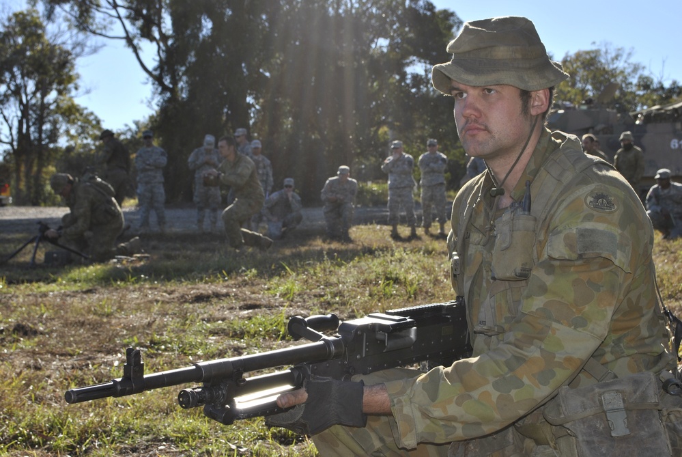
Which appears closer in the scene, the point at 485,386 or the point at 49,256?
the point at 485,386

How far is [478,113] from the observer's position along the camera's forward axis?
106 inches

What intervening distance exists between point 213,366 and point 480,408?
839mm

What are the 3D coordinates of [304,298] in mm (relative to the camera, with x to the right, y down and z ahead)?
(-369, 717, 7363)

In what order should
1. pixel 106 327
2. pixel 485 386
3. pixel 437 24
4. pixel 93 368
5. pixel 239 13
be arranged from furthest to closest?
1. pixel 437 24
2. pixel 239 13
3. pixel 106 327
4. pixel 93 368
5. pixel 485 386

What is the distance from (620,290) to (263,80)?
2414 cm

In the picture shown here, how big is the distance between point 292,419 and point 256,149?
1294 cm

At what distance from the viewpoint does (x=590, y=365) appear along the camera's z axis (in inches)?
96.5

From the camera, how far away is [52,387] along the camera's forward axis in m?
4.75

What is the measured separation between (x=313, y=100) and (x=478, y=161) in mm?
12770

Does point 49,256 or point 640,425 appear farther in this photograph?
point 49,256

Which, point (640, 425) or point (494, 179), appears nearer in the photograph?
point (640, 425)

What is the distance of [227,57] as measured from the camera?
78.4 ft

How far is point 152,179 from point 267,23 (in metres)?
11.4

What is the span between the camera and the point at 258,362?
229 cm

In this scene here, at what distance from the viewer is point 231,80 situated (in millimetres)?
23875

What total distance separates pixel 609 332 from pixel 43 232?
9880 mm

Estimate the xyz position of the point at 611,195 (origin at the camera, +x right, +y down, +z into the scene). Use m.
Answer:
(0.89, -0.11, 2.38)

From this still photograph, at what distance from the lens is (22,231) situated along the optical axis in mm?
16359

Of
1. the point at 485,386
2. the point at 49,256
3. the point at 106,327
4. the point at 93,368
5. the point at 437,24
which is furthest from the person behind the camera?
the point at 437,24

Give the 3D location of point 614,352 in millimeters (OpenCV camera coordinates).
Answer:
(932, 422, 2465)

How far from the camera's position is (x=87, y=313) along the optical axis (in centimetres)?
690

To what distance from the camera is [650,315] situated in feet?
8.39
